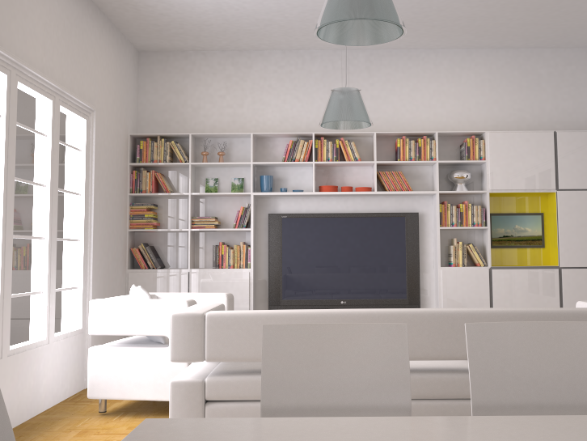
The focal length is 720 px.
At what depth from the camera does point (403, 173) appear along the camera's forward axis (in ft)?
26.1

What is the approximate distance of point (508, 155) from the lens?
7618 millimetres

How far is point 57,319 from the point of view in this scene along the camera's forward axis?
592cm

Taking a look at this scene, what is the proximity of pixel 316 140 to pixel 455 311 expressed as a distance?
13.9ft

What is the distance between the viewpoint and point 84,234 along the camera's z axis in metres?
6.44

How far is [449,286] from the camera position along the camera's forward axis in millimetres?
7577

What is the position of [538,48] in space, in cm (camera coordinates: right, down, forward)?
(282, -197, 805)

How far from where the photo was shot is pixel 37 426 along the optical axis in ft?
16.6

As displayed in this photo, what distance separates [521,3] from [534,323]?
5045 millimetres

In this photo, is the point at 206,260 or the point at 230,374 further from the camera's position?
the point at 206,260

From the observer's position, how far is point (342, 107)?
5896mm

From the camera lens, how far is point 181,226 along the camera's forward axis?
805 cm

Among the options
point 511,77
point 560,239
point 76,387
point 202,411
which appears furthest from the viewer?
point 511,77

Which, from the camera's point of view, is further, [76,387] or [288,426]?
[76,387]

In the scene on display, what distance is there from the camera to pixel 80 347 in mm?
6336

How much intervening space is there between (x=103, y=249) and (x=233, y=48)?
2763 mm

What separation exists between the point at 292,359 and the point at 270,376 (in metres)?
0.09

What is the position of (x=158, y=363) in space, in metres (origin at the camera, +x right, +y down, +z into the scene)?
(-0.97, 1.02, 5.22)

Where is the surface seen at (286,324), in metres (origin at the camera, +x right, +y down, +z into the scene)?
(-0.02, 0.34, 2.38)

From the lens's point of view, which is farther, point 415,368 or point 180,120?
point 180,120

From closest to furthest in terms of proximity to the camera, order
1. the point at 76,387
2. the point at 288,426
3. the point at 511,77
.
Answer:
the point at 288,426, the point at 76,387, the point at 511,77

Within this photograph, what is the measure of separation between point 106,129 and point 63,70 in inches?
46.9

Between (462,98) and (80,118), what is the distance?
4.18 m
